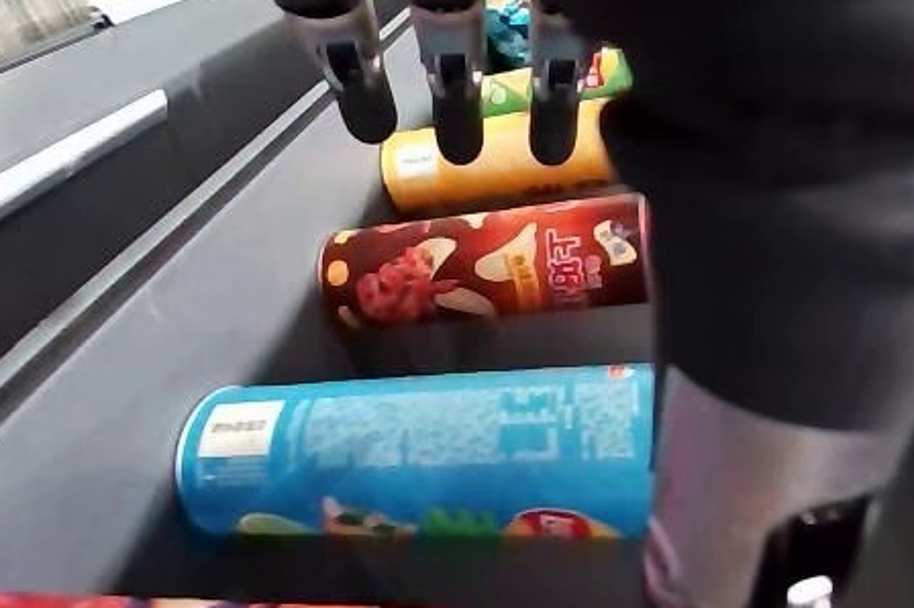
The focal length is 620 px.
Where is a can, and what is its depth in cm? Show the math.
Pixel: (513, 453)
Opposite edges: (414, 378), (414, 535)
Span in pixels = 535 - 378 = 157 px
Actual span ≈ 5.5 cm
Distance = focal length × actual span / span in pixels = 620 × 5.5 / 157 = 21.7 cm
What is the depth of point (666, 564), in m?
0.083
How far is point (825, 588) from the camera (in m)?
0.077
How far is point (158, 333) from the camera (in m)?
0.237
